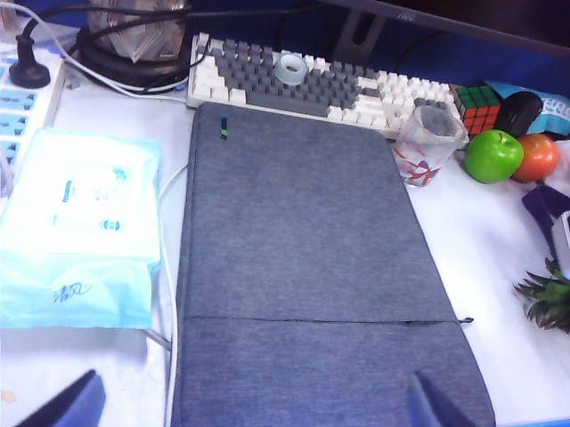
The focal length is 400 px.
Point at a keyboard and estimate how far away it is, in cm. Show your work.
Location: (337, 92)
Edge pixels: (190, 69), (457, 110)
Apparent size = √((457 − 190)² + (110 − 69)²) = 270 px
Physical size ≈ 43.2 cm
Distance from the camera = focal length × physical size / apparent size = 400 × 43.2 / 270 = 64.0 cm
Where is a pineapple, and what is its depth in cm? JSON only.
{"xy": [549, 293], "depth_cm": 46.7}
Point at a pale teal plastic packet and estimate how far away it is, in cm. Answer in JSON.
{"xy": [80, 237], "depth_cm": 31.9}
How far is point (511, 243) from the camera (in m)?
0.559
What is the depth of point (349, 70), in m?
0.648
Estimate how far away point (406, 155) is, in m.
0.562
